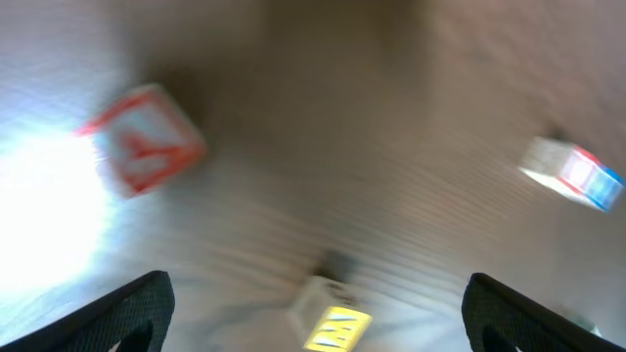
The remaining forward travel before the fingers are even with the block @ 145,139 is 3.6cm.
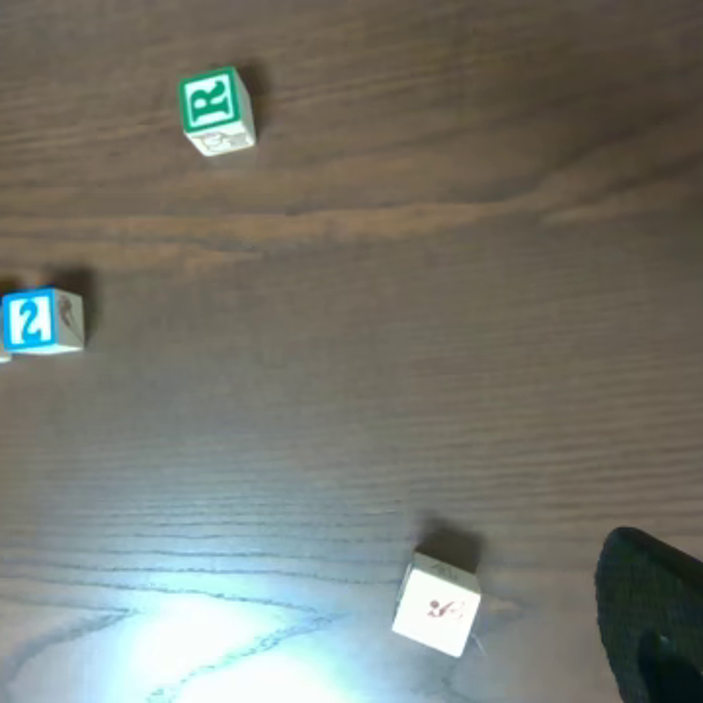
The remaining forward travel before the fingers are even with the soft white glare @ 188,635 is 16.2cm.
